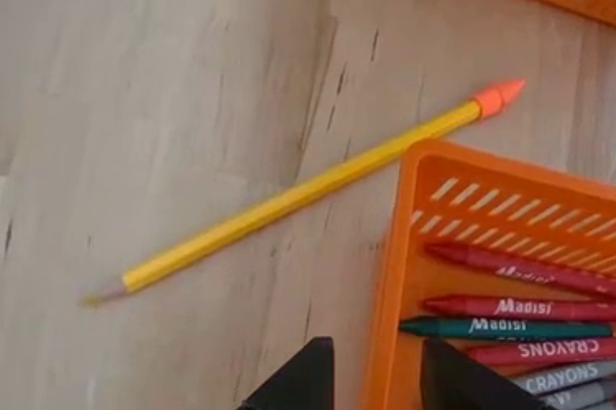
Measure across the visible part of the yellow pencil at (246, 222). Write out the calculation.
True size: about 18.4 cm
Endpoints: (83, 304), (523, 85)
Size in pixels = sqrt((523 - 83)^2 + (304 - 85)^2) = 491 px
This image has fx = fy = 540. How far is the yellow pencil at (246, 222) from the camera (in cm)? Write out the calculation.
Distance from the camera = focal length * true size / size in pixels = 540 * 18.4 / 491 = 20.2 cm
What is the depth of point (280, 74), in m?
0.200
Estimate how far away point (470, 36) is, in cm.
22.3
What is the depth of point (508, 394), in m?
0.079
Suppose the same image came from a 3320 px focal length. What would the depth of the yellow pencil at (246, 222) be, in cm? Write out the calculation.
Distance from the camera = focal length * true size / size in pixels = 3320 * 18.4 / 491 = 124.4 cm
